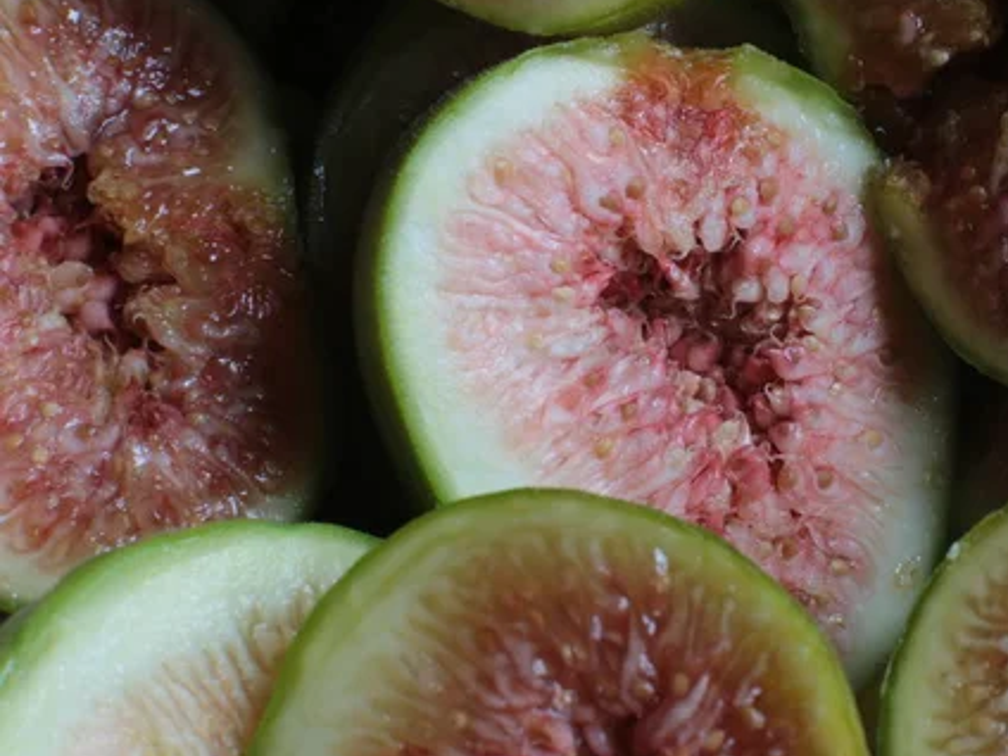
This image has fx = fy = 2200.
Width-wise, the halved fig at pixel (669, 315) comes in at 4 cm.
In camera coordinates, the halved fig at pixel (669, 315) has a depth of 15 cm.
